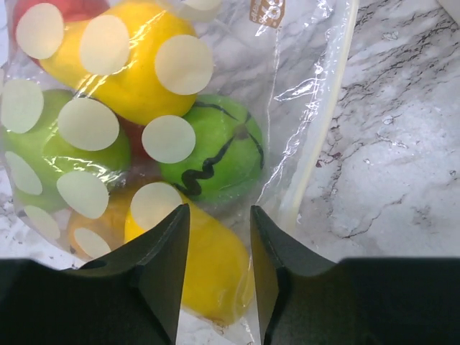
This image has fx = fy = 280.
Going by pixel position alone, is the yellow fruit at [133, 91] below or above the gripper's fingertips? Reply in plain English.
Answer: In the image, the yellow fruit at [133, 91] is above the gripper's fingertips.
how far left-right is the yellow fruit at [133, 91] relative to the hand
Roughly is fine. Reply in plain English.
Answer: For the fingers to line up with the yellow fruit at [133, 91], the hand should shift 4 cm left.
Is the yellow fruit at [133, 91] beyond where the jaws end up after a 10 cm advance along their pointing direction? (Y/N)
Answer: N.
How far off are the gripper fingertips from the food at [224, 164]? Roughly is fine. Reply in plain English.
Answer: Measured at the fingertips, my distance to the food at [224, 164] is 4 cm.
